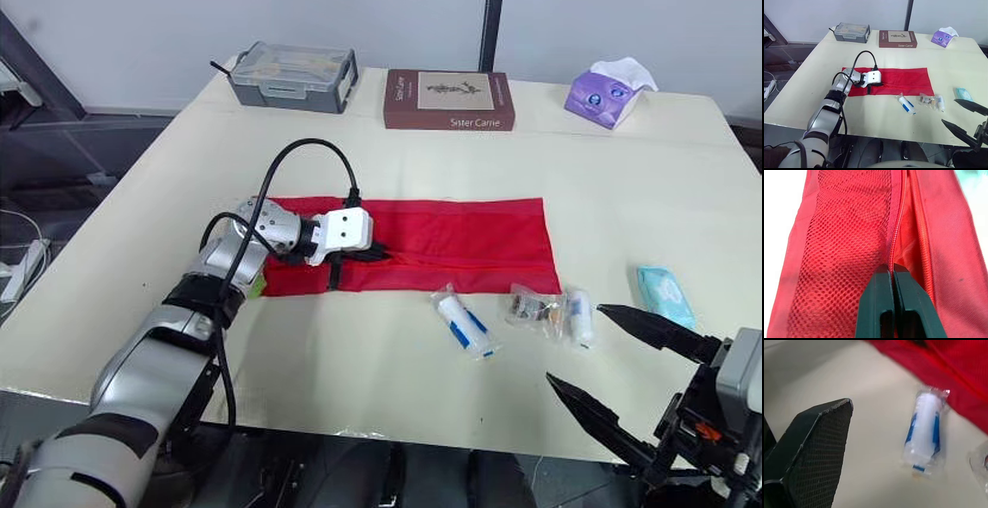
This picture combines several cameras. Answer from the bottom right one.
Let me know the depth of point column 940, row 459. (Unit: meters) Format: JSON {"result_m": 0.287}
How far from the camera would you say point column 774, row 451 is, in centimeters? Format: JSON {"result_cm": 6.8}
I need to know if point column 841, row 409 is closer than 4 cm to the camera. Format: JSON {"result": false}
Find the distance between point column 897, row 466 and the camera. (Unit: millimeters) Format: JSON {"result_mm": 287}
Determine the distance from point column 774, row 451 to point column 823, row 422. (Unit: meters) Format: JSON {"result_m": 0.016}
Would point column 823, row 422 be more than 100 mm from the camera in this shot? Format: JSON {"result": false}
